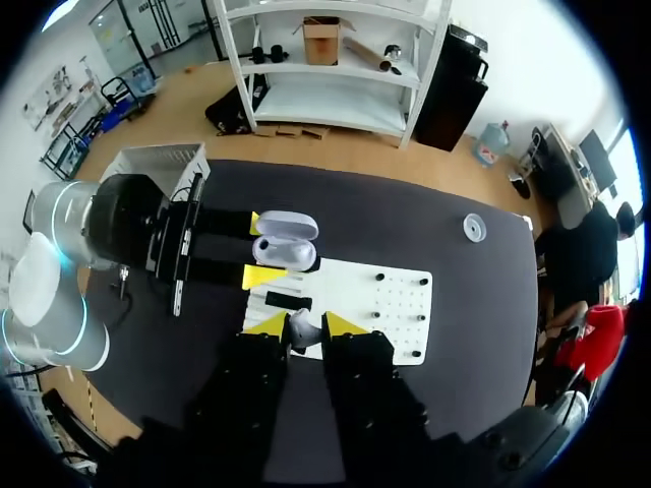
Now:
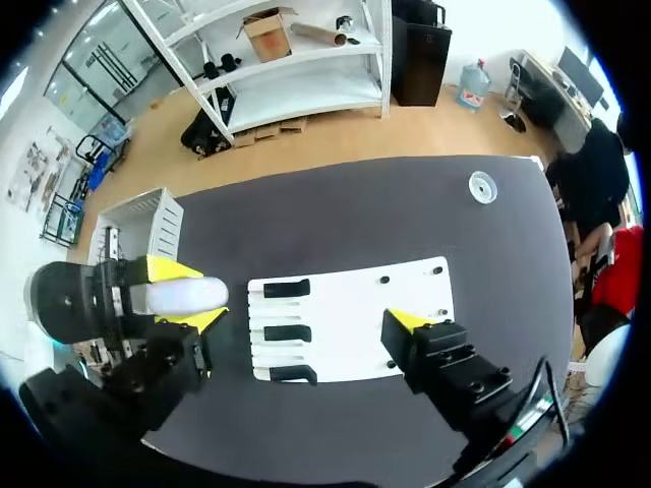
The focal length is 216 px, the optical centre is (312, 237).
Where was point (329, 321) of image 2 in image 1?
[326, 297]
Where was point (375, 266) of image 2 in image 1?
[373, 265]
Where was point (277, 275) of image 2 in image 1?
hidden
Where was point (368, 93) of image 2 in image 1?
[393, 122]
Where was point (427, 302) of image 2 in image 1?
[410, 306]
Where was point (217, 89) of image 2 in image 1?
[255, 75]
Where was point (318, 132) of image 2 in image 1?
[337, 144]
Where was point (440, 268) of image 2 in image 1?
[426, 281]
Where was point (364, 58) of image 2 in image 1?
[400, 89]
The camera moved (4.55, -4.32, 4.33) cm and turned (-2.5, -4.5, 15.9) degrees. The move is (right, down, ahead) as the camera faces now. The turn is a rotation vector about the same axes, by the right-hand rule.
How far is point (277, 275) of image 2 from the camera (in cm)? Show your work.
In image 1: hidden, so can't triangulate
Depth by eye ≈ 31.8 cm
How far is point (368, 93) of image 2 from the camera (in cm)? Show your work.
In image 1: (393, 122)
Lens distortion: too large to triangulate
Depth by eye ≈ 119.4 cm
